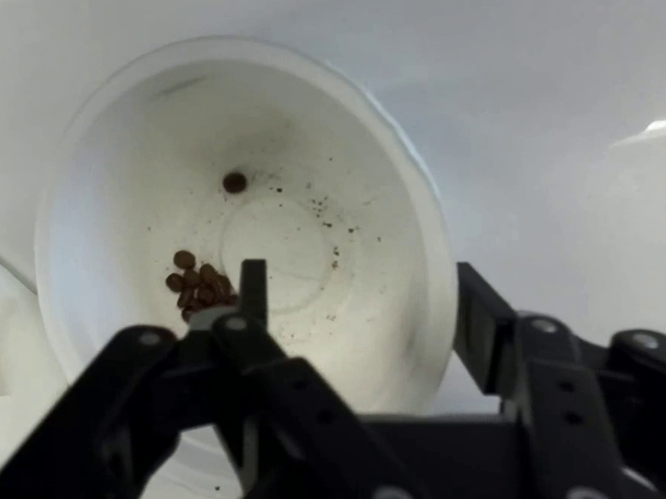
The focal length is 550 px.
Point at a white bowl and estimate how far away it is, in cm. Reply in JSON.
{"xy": [222, 104], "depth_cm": 17.9}
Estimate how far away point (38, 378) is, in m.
0.29
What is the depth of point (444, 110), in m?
0.20
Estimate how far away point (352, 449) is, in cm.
7.7
